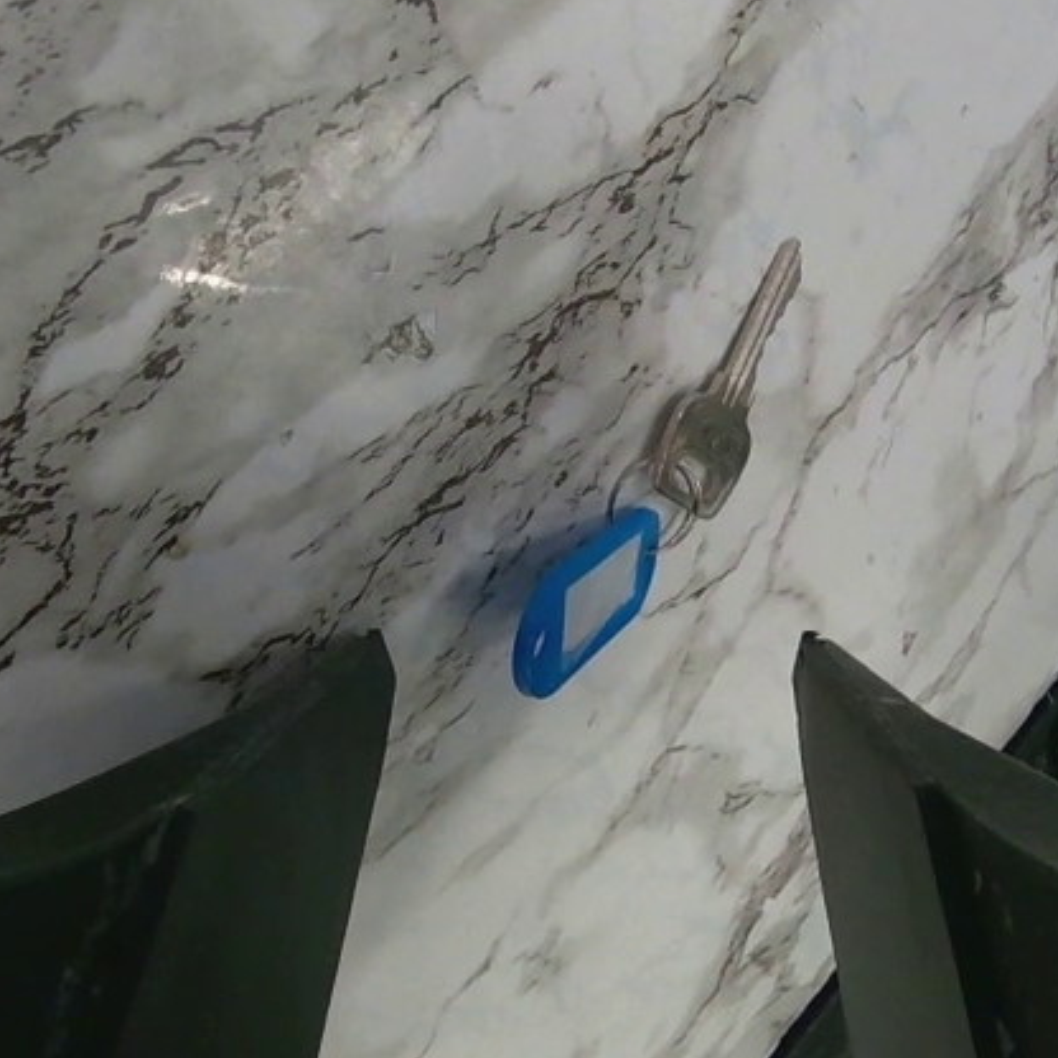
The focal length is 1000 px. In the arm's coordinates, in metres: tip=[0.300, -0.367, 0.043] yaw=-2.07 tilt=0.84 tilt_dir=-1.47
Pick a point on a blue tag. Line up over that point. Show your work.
Blue tag: pixel (588, 593)
Going straight down, the gripper lands at: (550, 643)
Error right in the image ≈ 0.012 m
Error up in the image ≈ 0.002 m
Image right, in the arm's axes = (cos(yaw), sin(yaw)) = (cos(-2.07), sin(-2.07)) = (-0.479, -0.878)
Image up, in the arm's axes = (-sin(yaw), cos(yaw)) = (0.878, -0.479)
Move = error right × image right + error up × image up = 0.012 × (-0.479, -0.878) + 0.002 × (0.878, -0.479) = (-0.004, -0.011) m
Target = tip + move = (0.300, -0.367) + (-0.004, -0.011) = (0.296, -0.378) m
Length of the move = √((-0.004)² + (-0.011)²) = 0.012 m
Lined up to begin with (within 0.02 m)? 0.012 < 0.02, so yes
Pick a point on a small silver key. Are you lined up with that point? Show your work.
Small silver key: pixel (703, 453)
Going straight down, the gripper lands at: (550, 643)
Error right in the image ≈ 0.045 m
Error up in the image ≈ 0.016 m
Image right, in the arm's axes = (cos(yaw), sin(yaw)) = (cos(-2.07), sin(-2.07)) = (-0.479, -0.878)
Image up, in the arm's axes = (-sin(yaw), cos(yaw)) = (0.878, -0.479)
Move = error right × image right + error up × image up = 0.045 × (-0.479, -0.878) + 0.016 × (0.878, -0.479) = (-0.008, -0.047) m
Target = tip + move = (0.300, -0.367) + (-0.008, -0.047) = (0.292, -0.414) m
Length of the move = √((-0.008)² + (-0.047)²) = 0.048 m
Lined up (within 0.02 m)? 0.048 ≥ 0.02, so no
